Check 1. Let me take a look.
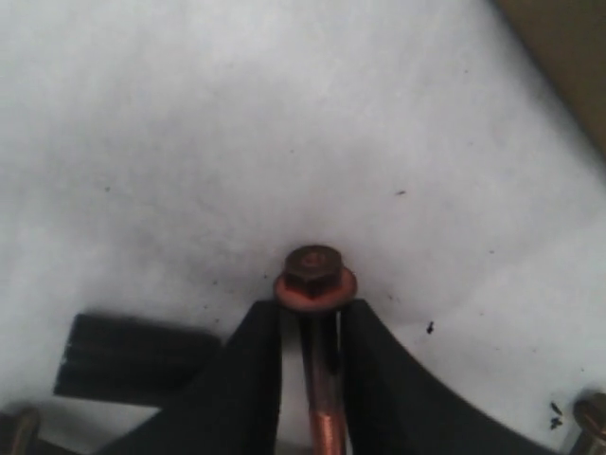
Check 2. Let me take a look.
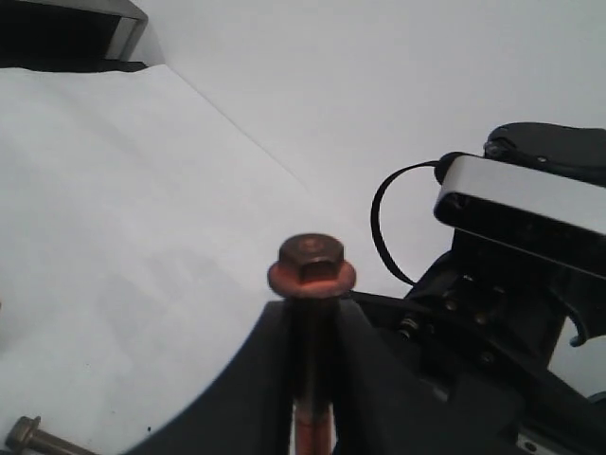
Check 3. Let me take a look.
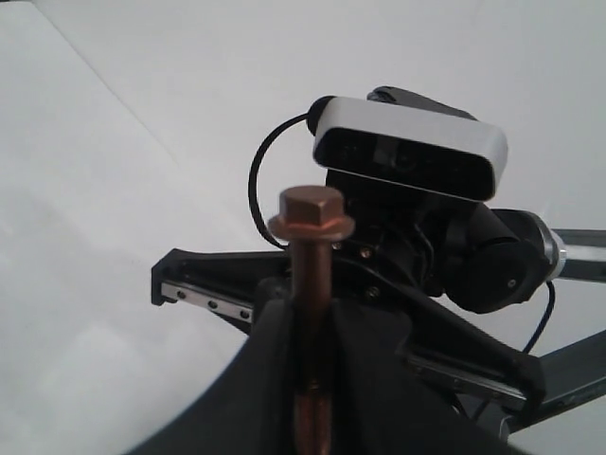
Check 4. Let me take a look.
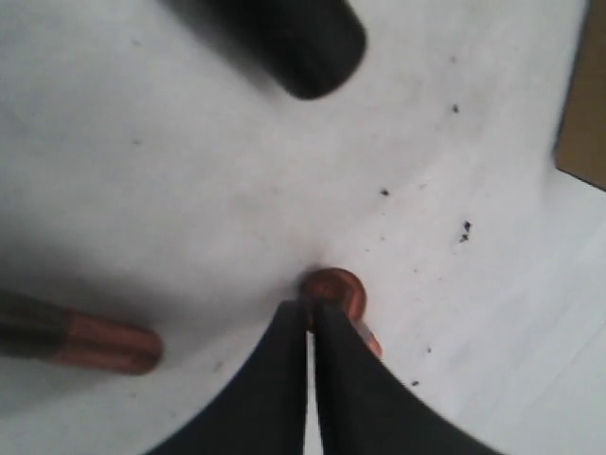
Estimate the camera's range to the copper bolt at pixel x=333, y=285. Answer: About 129 millimetres.
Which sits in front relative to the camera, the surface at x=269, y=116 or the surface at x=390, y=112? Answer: The surface at x=269, y=116.
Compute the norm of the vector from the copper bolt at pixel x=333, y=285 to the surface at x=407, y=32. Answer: About 67 millimetres.
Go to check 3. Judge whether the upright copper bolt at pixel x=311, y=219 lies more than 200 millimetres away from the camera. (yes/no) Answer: No.
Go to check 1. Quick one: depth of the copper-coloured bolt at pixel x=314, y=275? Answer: About 107 millimetres.
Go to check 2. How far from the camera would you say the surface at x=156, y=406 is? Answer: About 312 millimetres.
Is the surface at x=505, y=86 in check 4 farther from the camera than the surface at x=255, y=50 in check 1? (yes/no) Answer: Yes.
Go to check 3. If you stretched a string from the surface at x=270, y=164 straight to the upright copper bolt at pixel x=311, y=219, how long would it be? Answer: About 615 millimetres.
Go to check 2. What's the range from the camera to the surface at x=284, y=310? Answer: About 107 millimetres.
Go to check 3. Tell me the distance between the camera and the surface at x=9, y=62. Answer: About 546 millimetres.
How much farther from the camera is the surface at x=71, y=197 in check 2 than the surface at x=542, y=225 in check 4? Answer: 158 millimetres.
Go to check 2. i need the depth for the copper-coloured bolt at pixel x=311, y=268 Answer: About 97 millimetres.
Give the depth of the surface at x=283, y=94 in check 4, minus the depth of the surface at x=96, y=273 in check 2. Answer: -270 millimetres.
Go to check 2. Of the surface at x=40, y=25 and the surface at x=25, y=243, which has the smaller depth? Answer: The surface at x=25, y=243.
